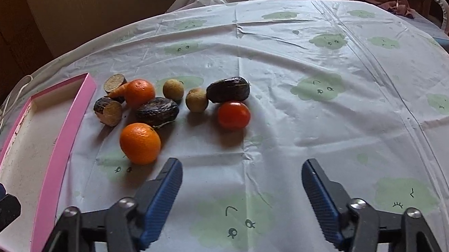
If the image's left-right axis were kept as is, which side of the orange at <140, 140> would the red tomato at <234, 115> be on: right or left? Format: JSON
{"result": "right"}
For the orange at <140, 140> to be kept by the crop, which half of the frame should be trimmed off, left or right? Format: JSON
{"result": "right"}
